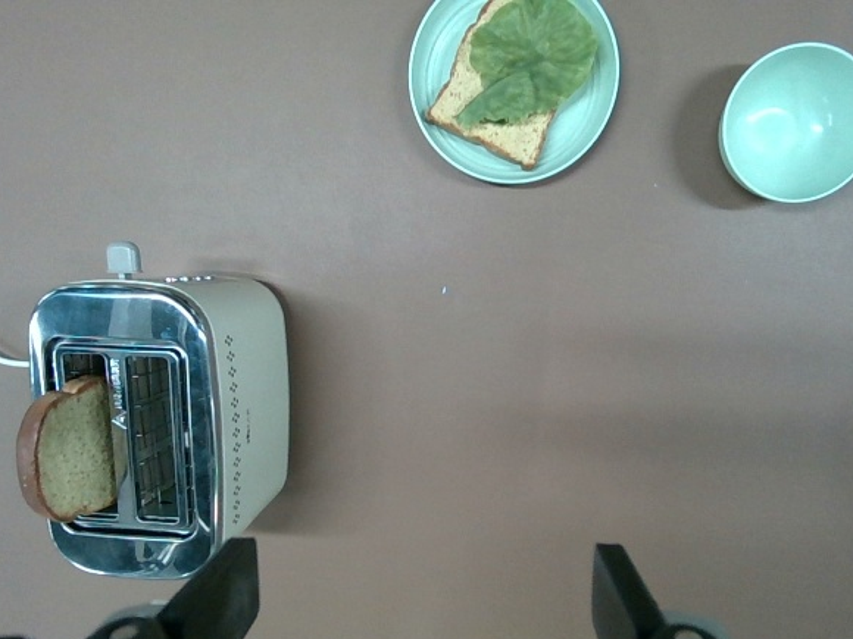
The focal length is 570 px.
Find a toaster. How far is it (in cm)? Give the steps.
Pixel: (187, 348)
Endpoints: (159, 279), (159, 578)
Apparent span = 578 - 279 = 299 px
Real span ~ 24.9 cm
Depth = focal length * real span / apparent span = 570 * 24.9 / 299 = 47.5 cm
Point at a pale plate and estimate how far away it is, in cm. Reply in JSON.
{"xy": [580, 124], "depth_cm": 55.3}
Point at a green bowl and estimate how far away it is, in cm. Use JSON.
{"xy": [802, 113], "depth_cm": 53.5}
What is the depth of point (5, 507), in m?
0.67
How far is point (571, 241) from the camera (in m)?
0.58
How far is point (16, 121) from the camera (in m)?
0.59
